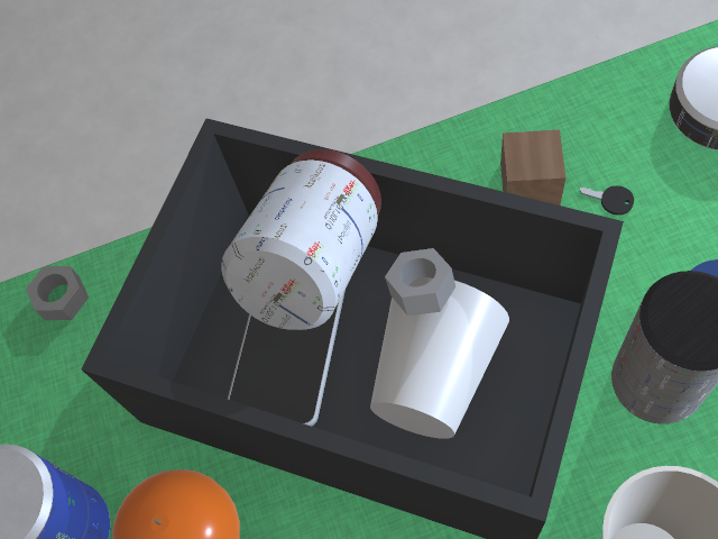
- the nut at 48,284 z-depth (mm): 727
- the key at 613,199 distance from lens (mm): 717
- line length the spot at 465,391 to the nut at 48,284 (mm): 354
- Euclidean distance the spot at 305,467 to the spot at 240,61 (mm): 1559
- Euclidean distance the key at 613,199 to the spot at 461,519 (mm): 291
